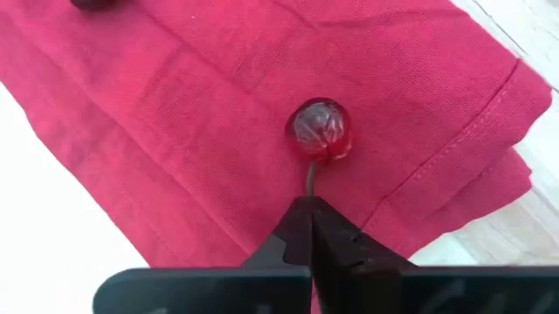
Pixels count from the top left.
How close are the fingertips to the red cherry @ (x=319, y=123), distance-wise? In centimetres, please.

I'd put it at 3.5 cm.

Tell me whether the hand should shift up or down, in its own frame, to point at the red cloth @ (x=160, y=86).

Shift up.

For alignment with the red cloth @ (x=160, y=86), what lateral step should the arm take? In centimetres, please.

5.6 cm left, more or less.

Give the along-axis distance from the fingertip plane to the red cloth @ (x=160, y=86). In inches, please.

Around 0.5 in forward.

